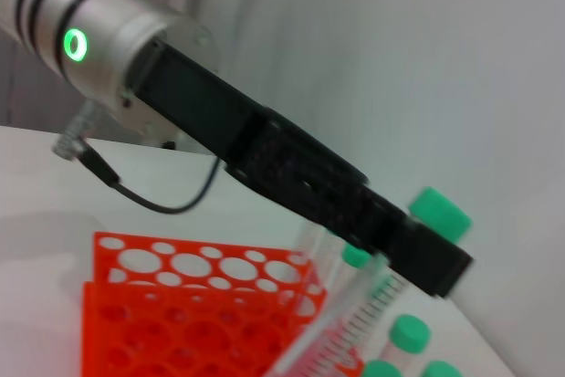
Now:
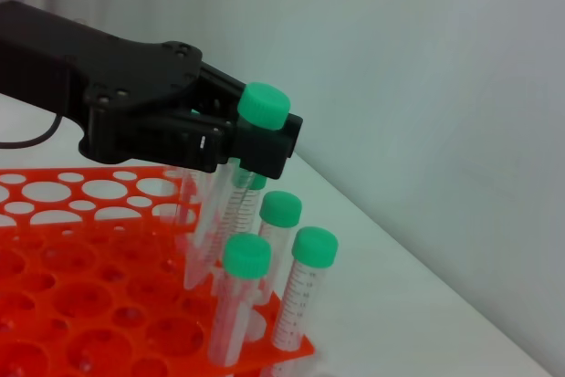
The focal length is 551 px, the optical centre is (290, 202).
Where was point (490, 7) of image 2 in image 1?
out of view
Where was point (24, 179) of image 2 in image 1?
[172, 248]
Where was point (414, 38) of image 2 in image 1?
[544, 162]
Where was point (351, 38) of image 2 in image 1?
[477, 147]
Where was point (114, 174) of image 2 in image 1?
[246, 254]
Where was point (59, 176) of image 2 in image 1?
[201, 250]
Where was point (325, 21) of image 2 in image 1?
[452, 125]
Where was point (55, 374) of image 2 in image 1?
out of view
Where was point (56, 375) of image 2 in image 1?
out of view
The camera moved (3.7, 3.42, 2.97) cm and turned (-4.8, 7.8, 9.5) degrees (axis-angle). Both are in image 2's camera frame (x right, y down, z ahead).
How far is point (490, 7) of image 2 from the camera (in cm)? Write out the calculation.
In image 1: out of view, so can't triangulate
Estimated depth ~ 43.2 cm
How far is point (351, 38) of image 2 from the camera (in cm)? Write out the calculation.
In image 1: (477, 147)
Lens distortion: small
Corrected for the turn = (477, 147) rotated by (4.8, -7.8, -9.5) degrees = (384, 79)
Parallax in y = 79 - 38 = 41 px
Pixels from centre = 79 - 202 = -123 px
Depth = (focal length * move down - pixels from centre * move ahead) / parallax = (551 * 3.42 - (-123) * 2.97) / 41 = (1884.42 - (-365.31)) / 41 = 2249.73 / 41 = 54.9 cm
